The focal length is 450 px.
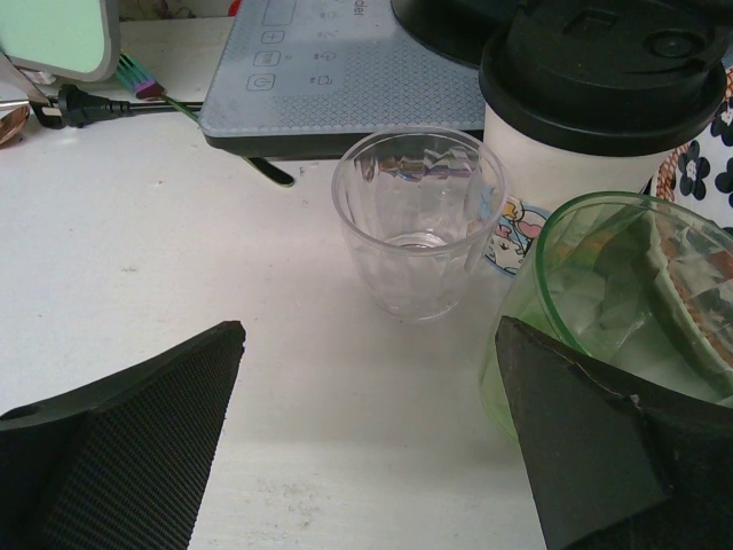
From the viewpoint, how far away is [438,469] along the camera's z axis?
19.9 cm

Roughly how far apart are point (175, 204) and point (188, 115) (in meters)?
0.088

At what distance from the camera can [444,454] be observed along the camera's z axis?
0.664 feet

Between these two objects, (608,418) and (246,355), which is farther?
(246,355)

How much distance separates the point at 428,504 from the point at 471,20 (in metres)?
0.254

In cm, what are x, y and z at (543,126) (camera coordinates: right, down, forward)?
(6.1, -5.3, 15.6)

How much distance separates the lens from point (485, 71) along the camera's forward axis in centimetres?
17.0

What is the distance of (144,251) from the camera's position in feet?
0.901

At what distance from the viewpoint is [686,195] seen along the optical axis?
0.209 metres

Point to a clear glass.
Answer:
(417,225)

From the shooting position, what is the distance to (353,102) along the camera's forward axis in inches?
10.44

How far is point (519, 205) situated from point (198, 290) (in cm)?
17.9

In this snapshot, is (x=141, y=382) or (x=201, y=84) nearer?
(x=141, y=382)

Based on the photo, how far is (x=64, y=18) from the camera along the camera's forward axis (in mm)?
283

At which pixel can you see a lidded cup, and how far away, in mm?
[597, 103], 149 mm

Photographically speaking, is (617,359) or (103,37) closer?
(617,359)

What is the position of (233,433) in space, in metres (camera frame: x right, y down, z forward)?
(-0.065, 0.074, 0.213)

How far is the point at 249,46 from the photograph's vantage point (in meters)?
0.303

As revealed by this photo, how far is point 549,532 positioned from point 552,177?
12.5cm
